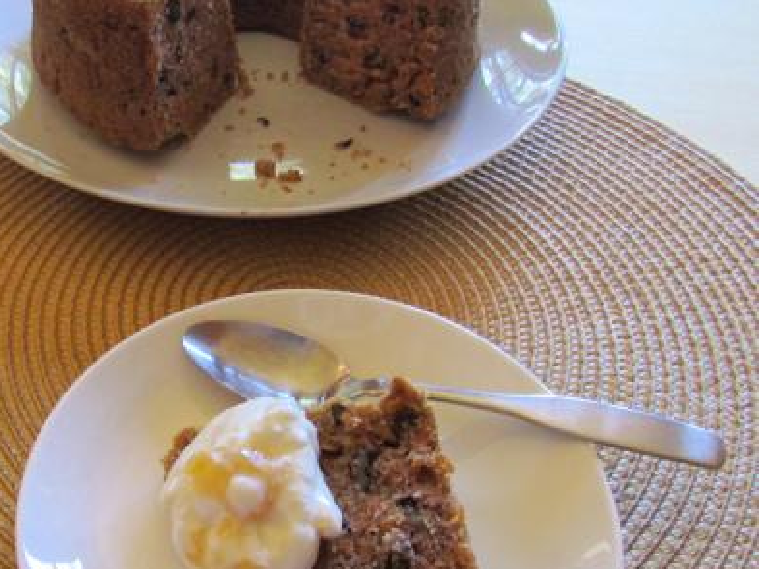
The real-world distance between the whipped cream dollop at x=252, y=504 and the spoon handle at x=595, y=423 is approximately 10.4 cm.
The distance between the camera and the metal spoon at x=333, y=379 comes out to 44.4 cm.
Lengthwise, the metal spoon at x=333, y=379 comes in at around 16.7 cm.
The distance between the camera and the spoon handle at x=595, y=423 comes out to 41.4 cm.
The whipped cream dollop at x=252, y=504 has a depth from the camera of 38.1 cm.
